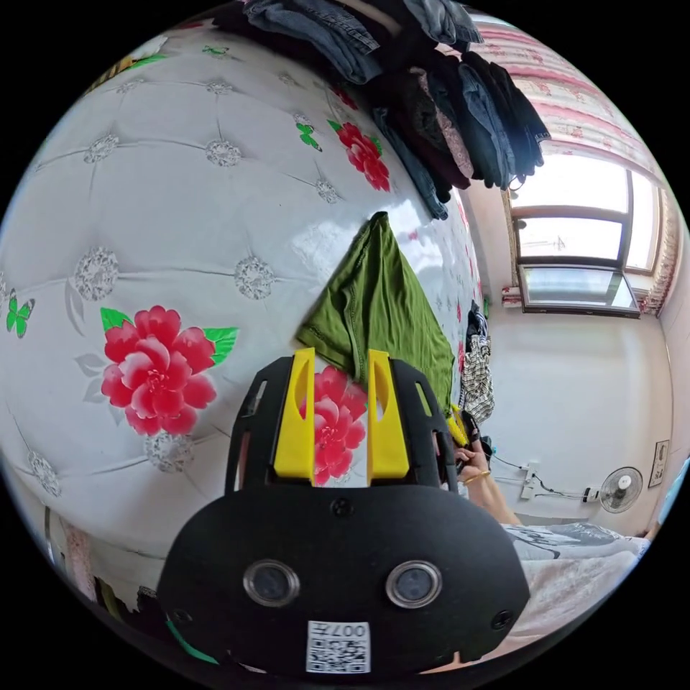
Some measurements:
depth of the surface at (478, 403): 35 in
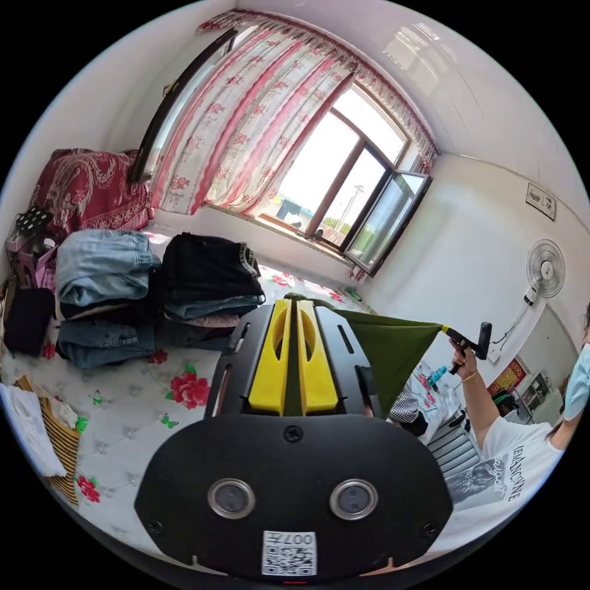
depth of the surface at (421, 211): 69 in
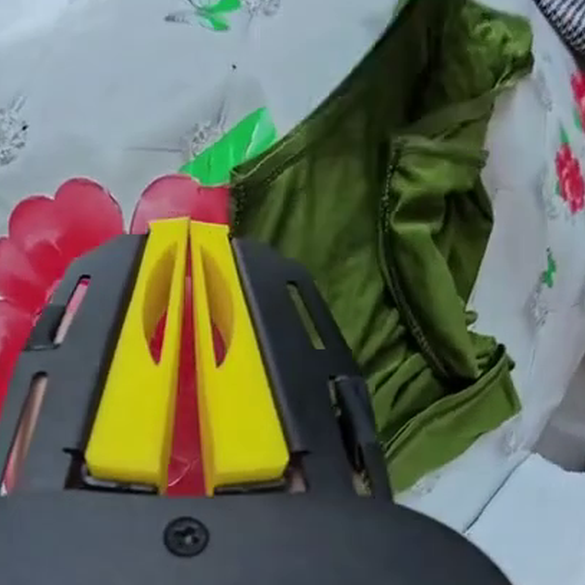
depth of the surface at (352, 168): 10 in
